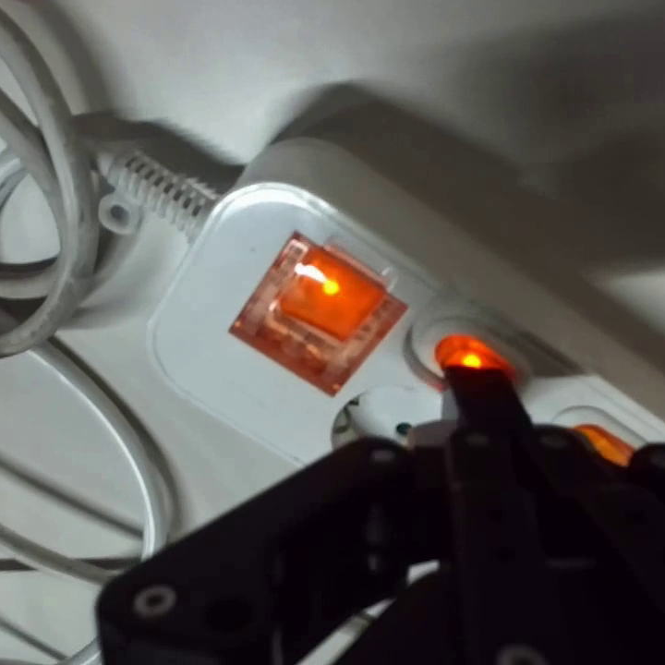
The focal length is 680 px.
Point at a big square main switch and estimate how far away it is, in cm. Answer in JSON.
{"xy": [330, 296], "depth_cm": 16.4}
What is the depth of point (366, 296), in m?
0.162
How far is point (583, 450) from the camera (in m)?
0.126
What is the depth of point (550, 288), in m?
0.195
